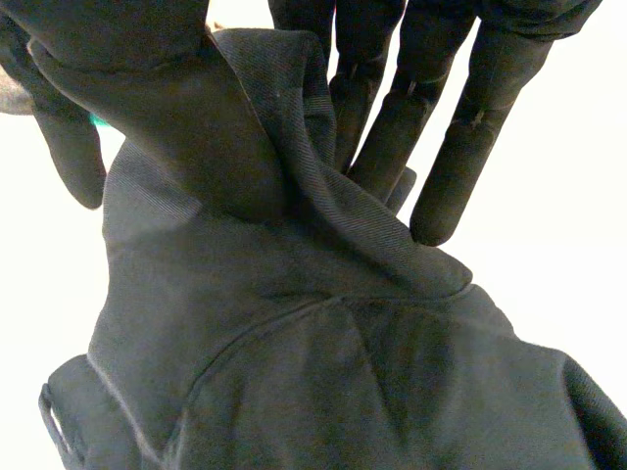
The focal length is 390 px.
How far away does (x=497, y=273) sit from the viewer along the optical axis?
23.67 inches

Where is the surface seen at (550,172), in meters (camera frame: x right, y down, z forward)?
(0.360, -0.089, 0.575)

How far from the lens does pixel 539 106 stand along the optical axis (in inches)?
22.27

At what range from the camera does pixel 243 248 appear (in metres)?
0.142

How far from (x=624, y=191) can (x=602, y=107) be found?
12.2 centimetres

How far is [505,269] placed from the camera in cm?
59.9

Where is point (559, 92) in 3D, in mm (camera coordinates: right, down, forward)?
(360, -201, 551)

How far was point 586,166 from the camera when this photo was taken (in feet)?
1.811

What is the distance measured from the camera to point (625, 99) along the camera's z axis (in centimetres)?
52.1

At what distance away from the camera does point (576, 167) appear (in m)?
0.558

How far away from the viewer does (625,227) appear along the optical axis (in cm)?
54.2

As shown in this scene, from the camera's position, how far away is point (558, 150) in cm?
56.4

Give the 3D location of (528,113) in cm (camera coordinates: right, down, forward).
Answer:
(32.7, -17.8, 57.3)
